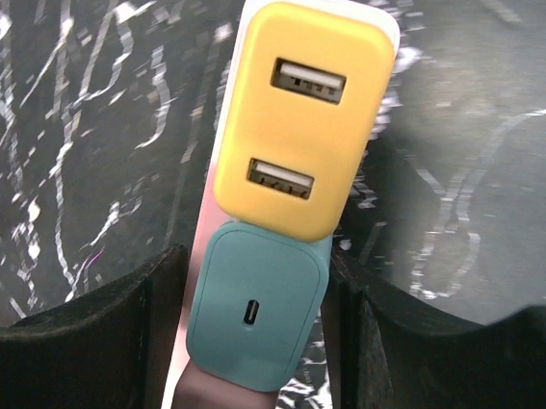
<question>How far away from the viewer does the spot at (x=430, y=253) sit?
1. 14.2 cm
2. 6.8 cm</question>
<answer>1</answer>
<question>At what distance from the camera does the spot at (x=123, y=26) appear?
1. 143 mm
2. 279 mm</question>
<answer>1</answer>
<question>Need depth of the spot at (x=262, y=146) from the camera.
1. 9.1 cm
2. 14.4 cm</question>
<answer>1</answer>
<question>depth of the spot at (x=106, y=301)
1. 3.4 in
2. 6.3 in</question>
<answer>1</answer>
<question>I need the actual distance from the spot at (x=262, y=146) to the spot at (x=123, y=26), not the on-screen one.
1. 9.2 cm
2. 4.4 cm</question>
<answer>1</answer>
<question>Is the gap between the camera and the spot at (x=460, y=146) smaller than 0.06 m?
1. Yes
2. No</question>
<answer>2</answer>
